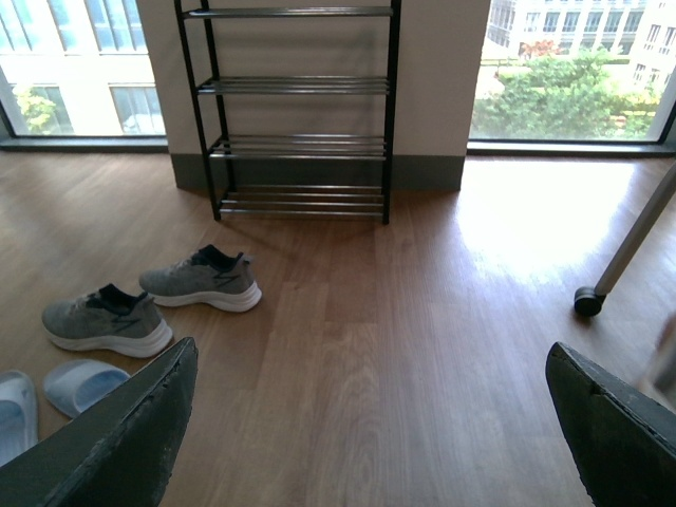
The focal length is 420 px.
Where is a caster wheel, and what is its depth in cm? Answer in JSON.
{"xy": [587, 301], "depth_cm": 84.5}
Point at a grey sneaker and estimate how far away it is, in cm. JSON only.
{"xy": [109, 319], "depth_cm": 73.3}
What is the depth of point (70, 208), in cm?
126.3
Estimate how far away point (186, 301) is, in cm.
86.3
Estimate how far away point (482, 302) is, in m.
0.892
